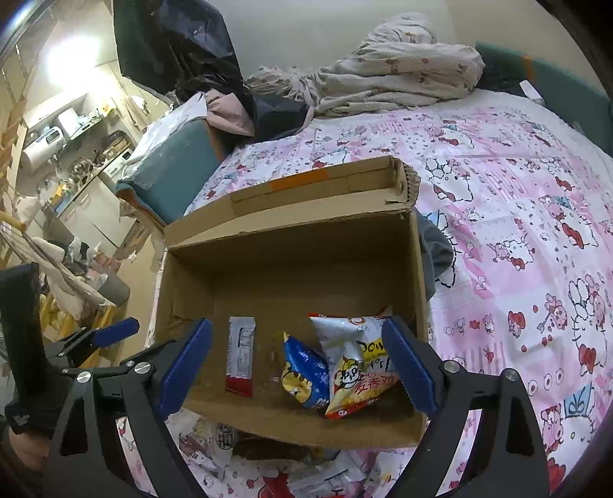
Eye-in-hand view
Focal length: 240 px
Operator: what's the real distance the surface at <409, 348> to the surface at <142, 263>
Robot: 2.028 meters
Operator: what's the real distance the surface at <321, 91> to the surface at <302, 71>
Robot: 0.408 meters
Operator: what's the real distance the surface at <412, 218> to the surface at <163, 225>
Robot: 0.584 meters
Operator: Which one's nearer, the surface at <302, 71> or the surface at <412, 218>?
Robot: the surface at <412, 218>
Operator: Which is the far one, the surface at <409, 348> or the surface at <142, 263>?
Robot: the surface at <142, 263>
